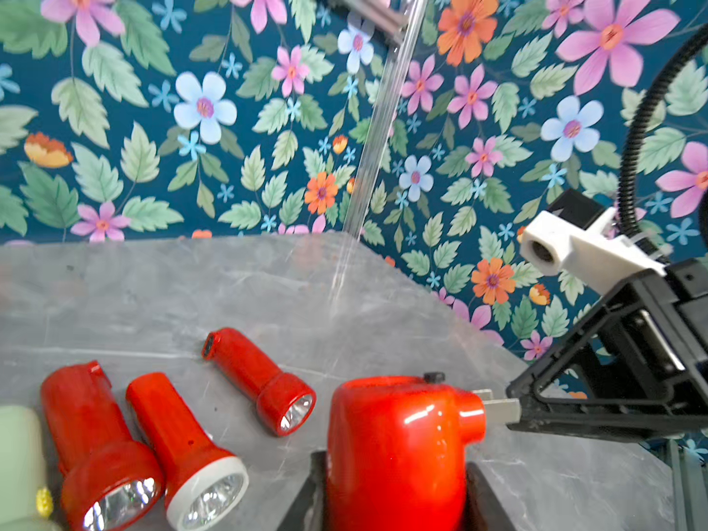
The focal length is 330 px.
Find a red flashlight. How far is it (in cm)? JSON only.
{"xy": [113, 482], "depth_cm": 18.7}
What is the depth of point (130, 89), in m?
0.41
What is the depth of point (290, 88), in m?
0.55
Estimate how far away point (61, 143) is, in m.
0.39
